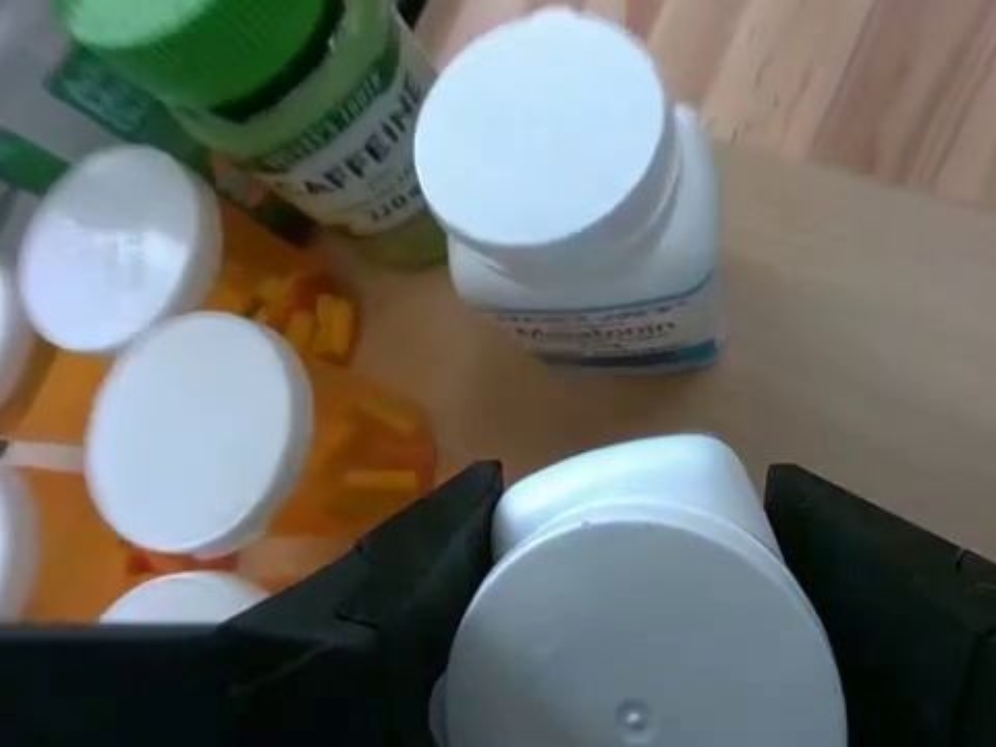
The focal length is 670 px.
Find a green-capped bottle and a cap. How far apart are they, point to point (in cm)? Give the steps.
Green-capped bottle: pixel (293, 81), depth ≈ 12.2 cm
Cap: pixel (121, 237), depth ≈ 13.6 cm
Offset across the image ≈ 4.9 cm
Depth offset = 13.6 − 12.2 = 1.4 cm
Distance = √(offset across the image² + depth offset²) = √(4.9² + 1.4²) = 5.1 cm
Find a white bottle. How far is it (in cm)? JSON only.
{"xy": [565, 164], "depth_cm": 9.7}
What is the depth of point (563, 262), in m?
0.10
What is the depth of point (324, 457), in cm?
14.0
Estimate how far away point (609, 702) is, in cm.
7.0
